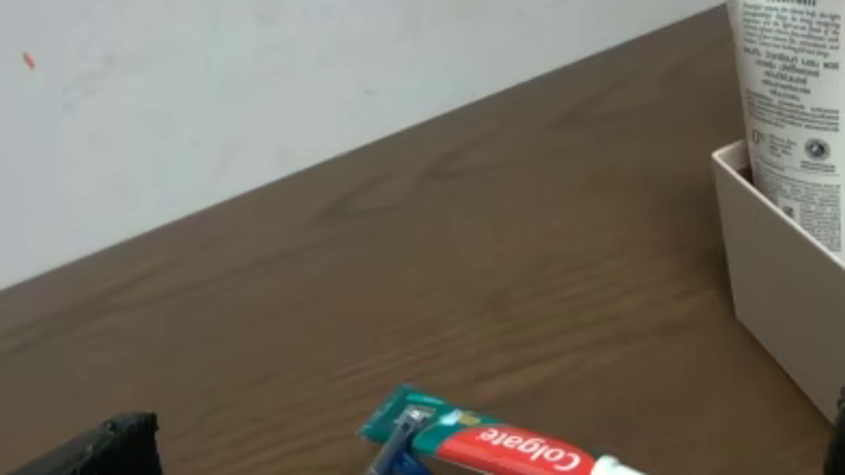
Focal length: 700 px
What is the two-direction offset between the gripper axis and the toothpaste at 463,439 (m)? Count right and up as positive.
[-0.007, -0.149]
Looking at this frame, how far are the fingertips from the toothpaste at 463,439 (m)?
0.210
